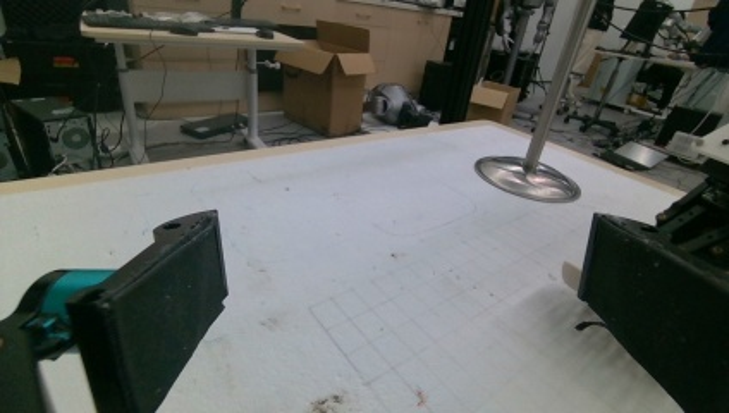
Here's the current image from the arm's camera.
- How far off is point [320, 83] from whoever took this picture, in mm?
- 2346 mm
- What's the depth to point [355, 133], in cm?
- 253.7 cm
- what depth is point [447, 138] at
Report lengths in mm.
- 680 mm
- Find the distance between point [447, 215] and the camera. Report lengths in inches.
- 16.5 in
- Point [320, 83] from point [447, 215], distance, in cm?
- 211.4 cm
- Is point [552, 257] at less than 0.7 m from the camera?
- yes
